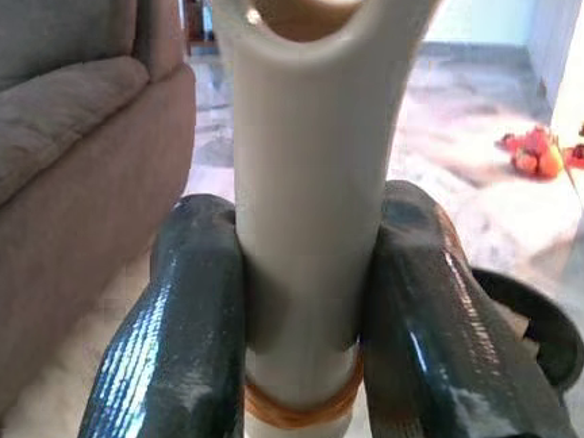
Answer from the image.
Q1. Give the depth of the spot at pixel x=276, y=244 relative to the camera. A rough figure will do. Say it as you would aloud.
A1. seventy-six millimetres

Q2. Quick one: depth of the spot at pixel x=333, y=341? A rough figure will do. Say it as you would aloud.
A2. eighty-nine millimetres

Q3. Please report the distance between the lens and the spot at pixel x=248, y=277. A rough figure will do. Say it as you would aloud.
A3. eighty-five millimetres

